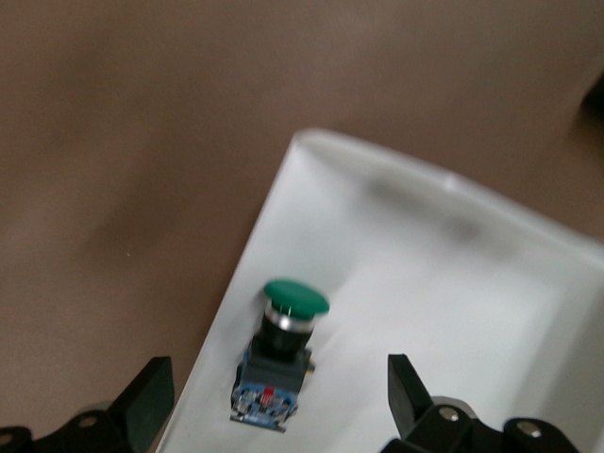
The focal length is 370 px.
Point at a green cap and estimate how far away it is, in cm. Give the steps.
Position in the image: (294, 299)
Opposite edges: (264, 288), (326, 311)
Apparent size = √((326 − 264)² + (311 − 288)²) = 66 px
True size ≈ 4.6 cm
Depth = focal length × true size ÷ apparent size = 370 × 4.6 ÷ 66 = 25.8 cm
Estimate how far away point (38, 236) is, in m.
0.276
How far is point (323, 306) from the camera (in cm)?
25.4
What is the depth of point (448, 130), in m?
0.305
